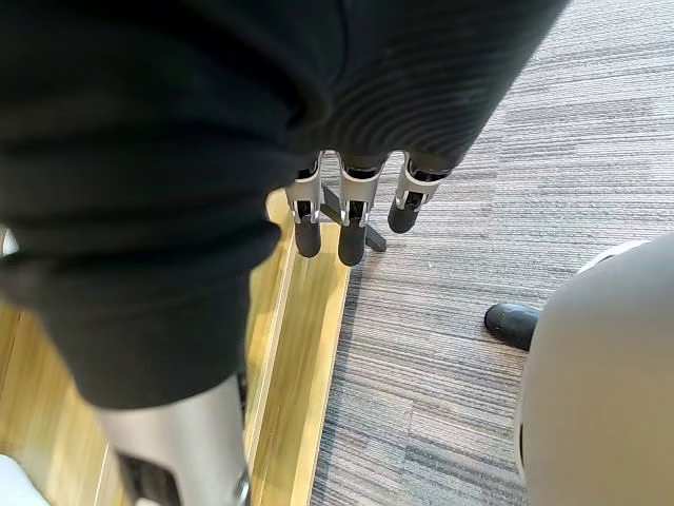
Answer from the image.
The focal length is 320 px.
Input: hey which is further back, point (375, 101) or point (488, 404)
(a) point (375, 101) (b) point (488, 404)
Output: b
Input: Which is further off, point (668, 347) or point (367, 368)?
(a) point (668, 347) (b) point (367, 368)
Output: b
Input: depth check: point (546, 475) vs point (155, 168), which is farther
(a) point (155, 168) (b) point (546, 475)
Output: b
